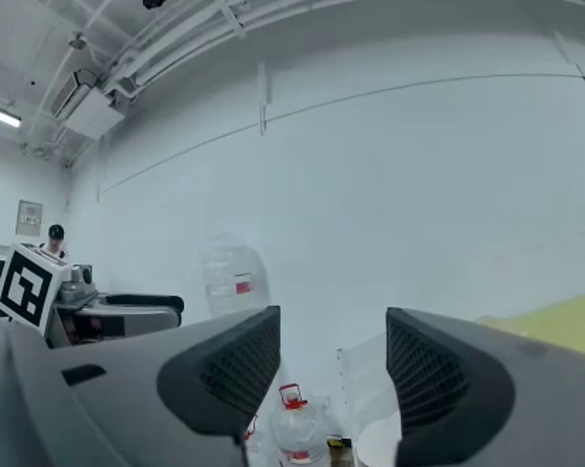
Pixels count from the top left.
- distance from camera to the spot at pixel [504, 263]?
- approximately 769 millimeters
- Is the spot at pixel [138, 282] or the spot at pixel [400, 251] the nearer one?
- the spot at pixel [400, 251]
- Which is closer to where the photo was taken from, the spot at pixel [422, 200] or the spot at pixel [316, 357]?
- the spot at pixel [422, 200]
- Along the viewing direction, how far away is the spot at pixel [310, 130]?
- approximately 1264 millimeters
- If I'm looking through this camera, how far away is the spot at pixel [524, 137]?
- approximately 713 millimeters
